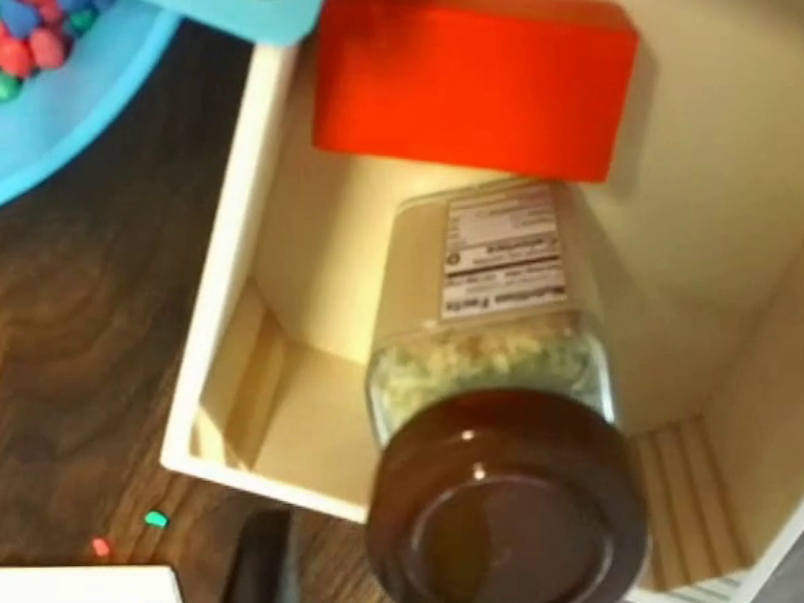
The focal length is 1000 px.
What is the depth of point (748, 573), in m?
0.215
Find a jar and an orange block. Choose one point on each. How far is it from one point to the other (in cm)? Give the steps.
Jar: pixel (496, 296), depth ≈ 18.0 cm
Orange block: pixel (476, 79), depth ≈ 19.3 cm
Gap across the image ≈ 4.4 cm
Depth gap = 19.3 - 18.0 = 1.3 cm
Distance = sqrt(gap across the image^2 + depth gap^2) = sqrt(4.4^2 + 1.3^2) = 4.6 cm
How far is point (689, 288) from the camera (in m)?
0.242
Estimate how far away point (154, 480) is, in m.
0.292
